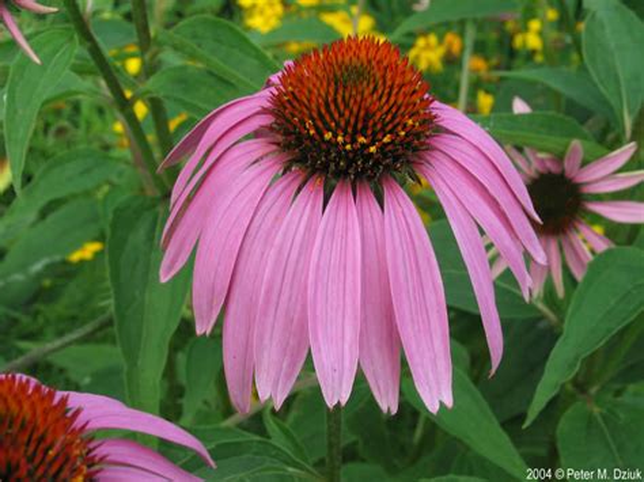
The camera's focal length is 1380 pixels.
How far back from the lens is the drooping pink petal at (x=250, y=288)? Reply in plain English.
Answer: The range from the camera to the drooping pink petal at (x=250, y=288) is 25.8 cm.
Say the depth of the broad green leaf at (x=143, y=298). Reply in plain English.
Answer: The broad green leaf at (x=143, y=298) lies at roughly 31.0 cm from the camera.
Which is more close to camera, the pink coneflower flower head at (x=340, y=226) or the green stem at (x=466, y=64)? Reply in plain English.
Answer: When the pink coneflower flower head at (x=340, y=226) and the green stem at (x=466, y=64) are compared by distance to the camera, the closer is the pink coneflower flower head.
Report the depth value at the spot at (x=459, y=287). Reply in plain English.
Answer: From the viewpoint of this photo, the spot at (x=459, y=287) is 34.1 cm away.
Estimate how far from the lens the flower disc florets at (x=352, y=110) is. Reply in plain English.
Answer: Seen from the camera, the flower disc florets at (x=352, y=110) lies at a depth of 27.9 cm.
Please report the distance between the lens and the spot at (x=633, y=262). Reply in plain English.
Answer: The camera is separated from the spot at (x=633, y=262) by 29.3 cm.
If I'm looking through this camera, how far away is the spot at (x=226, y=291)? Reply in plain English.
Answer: The z-distance from the camera to the spot at (x=226, y=291) is 25.9 cm.
